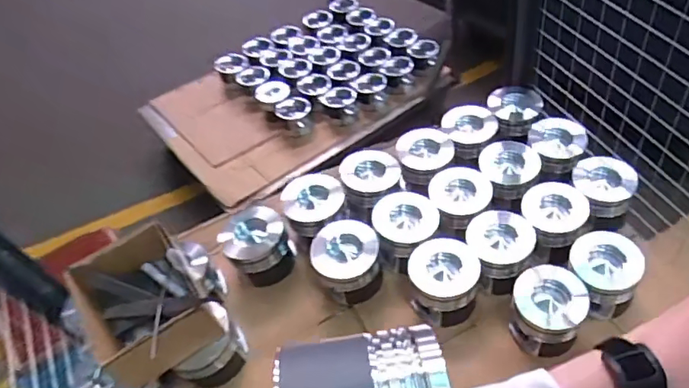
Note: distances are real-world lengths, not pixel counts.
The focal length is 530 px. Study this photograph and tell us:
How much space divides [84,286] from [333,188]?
0.43 meters

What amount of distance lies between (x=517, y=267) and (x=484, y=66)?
1.61m

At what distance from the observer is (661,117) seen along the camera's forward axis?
0.79 metres

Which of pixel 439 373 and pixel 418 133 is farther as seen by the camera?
pixel 418 133

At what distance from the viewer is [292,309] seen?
947 millimetres

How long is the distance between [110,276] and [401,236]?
45.7cm

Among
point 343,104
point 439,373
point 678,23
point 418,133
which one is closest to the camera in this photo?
point 439,373

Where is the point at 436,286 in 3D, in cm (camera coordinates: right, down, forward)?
(15.0, 14.9, 83.8)

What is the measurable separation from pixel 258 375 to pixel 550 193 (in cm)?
59.5

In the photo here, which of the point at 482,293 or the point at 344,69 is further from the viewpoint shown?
the point at 344,69

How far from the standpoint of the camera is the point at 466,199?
37.63 inches

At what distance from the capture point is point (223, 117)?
2.02m

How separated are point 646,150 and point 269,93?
1407mm

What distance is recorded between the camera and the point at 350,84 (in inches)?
78.36

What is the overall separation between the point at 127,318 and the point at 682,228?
899 mm

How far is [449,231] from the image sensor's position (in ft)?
3.07

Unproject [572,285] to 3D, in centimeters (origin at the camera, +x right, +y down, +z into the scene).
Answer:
(36.4, 14.6, 79.9)

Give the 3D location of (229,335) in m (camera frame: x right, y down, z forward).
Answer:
(-0.178, 0.226, 0.880)

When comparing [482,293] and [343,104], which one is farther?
[343,104]

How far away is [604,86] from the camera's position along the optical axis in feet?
2.94

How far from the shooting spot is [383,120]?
1924 mm

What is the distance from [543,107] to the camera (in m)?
1.05

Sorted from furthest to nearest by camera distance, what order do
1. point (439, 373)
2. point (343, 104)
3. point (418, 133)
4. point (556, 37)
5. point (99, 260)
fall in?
1. point (343, 104)
2. point (418, 133)
3. point (556, 37)
4. point (99, 260)
5. point (439, 373)
